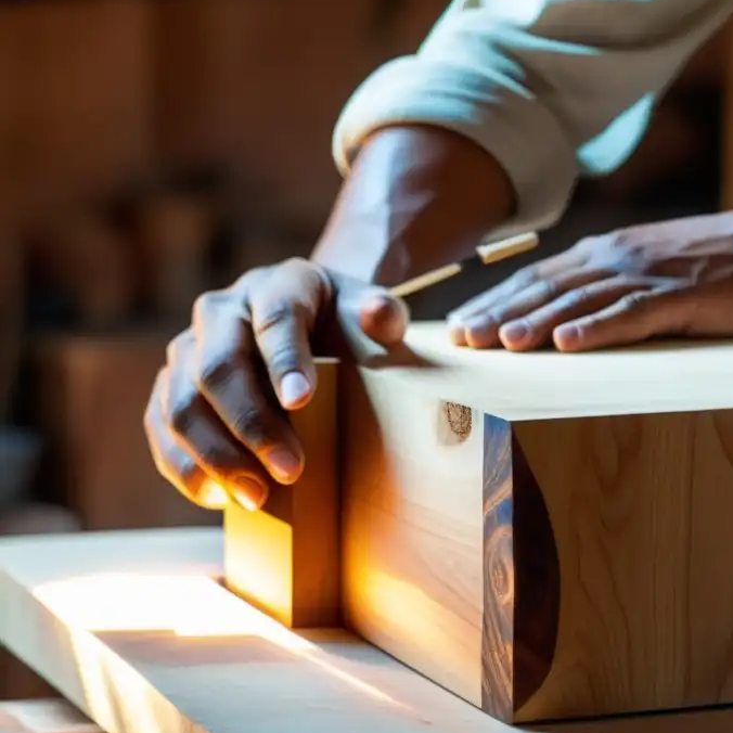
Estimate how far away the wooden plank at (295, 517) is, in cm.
148.8
